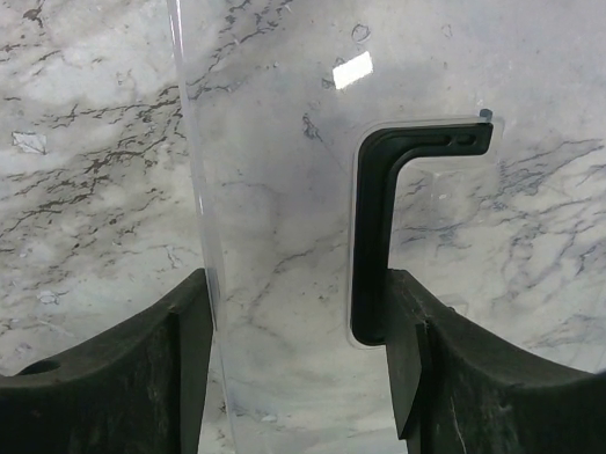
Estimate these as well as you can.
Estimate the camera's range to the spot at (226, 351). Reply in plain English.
The spot at (226, 351) is at a depth of 21.2 cm.
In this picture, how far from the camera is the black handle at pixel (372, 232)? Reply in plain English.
The camera is separated from the black handle at pixel (372, 232) by 16.4 cm.
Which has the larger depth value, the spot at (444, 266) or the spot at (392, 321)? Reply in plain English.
Between the spot at (444, 266) and the spot at (392, 321), the one lying at greater depth is the spot at (444, 266).
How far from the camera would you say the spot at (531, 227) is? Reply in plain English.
The range from the camera to the spot at (531, 227) is 18.3 cm.
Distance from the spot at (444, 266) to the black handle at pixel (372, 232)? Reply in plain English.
The 3D distance between the black handle at pixel (372, 232) and the spot at (444, 266) comes to 4.7 cm.
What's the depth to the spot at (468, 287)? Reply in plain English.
The distance between the lens and the spot at (468, 287) is 19.7 cm.
